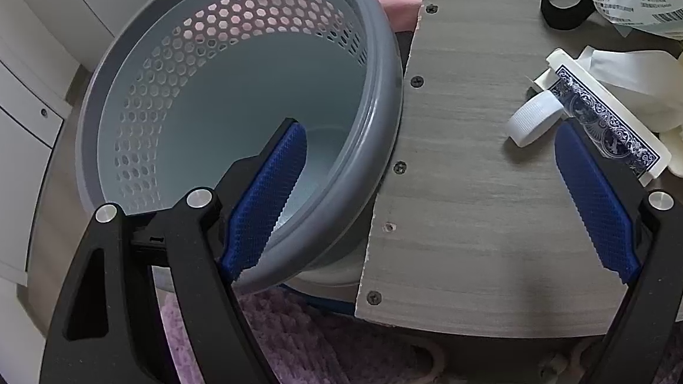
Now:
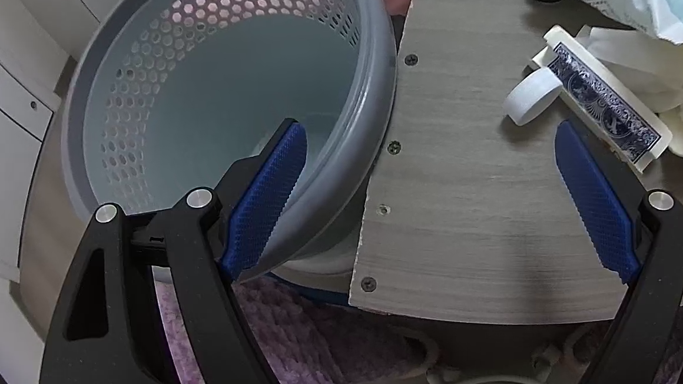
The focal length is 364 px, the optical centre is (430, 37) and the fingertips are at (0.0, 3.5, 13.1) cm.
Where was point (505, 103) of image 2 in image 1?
[508, 125]
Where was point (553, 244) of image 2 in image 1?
[554, 260]
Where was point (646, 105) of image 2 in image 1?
[646, 125]
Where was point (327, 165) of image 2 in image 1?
[337, 181]
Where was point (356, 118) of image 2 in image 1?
[363, 137]
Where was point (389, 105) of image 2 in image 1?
[396, 123]
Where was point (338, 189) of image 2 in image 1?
[348, 204]
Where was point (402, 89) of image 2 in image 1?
[408, 110]
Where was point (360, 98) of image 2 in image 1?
[367, 118]
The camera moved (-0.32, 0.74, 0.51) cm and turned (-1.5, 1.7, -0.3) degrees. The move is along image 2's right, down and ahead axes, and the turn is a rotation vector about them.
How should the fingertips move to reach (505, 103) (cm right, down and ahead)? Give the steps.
In image 1: (508, 125)
Lens distortion: too large to triangulate
Estimated depth ≈ 17.0 cm
Right of the camera ≈ 3.6 cm
Down from the camera ≈ 3.2 cm
Offset = (right, down, depth) − fingertips = (3.6, 3.2, 17.0) − (0.0, 3.5, 13.1) = (3.6, -0.3, 3.9) cm
Would the fingertips close on that exact spot? no
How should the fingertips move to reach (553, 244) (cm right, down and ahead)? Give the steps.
In image 1: (554, 260)
Lens distortion: too large to triangulate
Estimated depth ≈ 14.2 cm
Right of the camera ≈ 5.7 cm
Down from the camera ≈ 9.6 cm
Offset = (right, down, depth) − fingertips = (5.7, 9.6, 14.2) − (0.0, 3.5, 13.1) = (5.7, 6.1, 1.1) cm
Would the fingertips close on that exact spot? no
